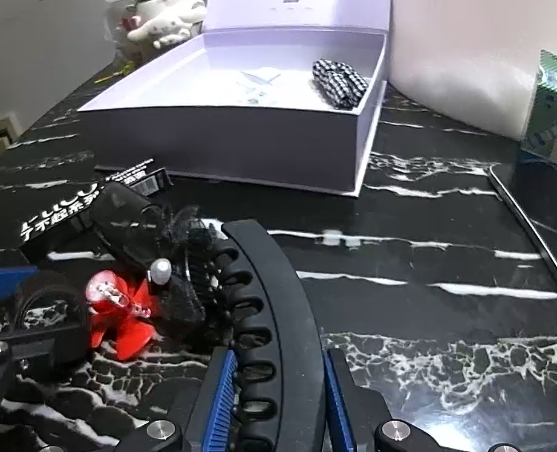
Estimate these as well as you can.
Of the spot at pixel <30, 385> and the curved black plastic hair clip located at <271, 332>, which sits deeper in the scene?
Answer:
the spot at pixel <30, 385>
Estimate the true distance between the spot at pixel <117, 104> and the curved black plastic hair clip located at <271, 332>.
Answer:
roughly 27.8 centimeters
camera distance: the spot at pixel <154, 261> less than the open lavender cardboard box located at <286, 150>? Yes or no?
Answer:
Yes.
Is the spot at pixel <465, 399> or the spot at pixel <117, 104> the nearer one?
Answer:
That would be the spot at pixel <465, 399>.
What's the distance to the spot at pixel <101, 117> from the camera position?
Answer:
25.8 centimeters from the camera.
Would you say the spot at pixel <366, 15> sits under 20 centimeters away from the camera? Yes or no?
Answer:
No.
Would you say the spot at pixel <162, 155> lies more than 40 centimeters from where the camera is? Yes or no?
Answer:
No.
